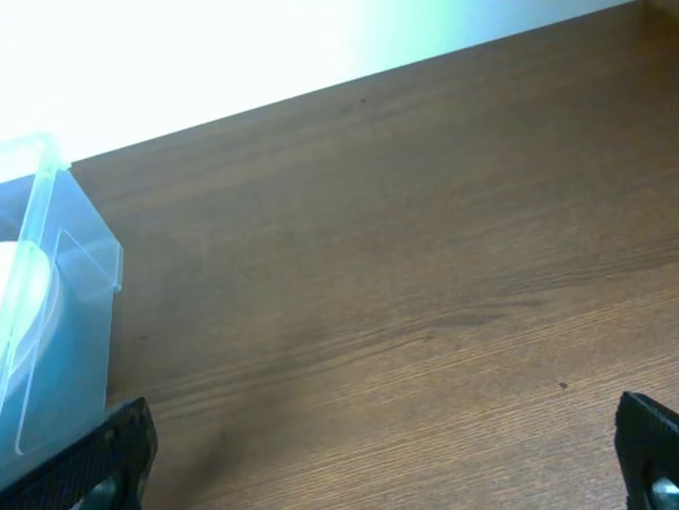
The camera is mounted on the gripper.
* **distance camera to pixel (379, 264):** 17.0 inches
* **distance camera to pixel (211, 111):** 25.6 inches
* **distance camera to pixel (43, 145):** 17.1 inches
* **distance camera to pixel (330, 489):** 12.5 inches
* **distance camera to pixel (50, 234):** 15.0 inches
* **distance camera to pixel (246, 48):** 23.6 inches
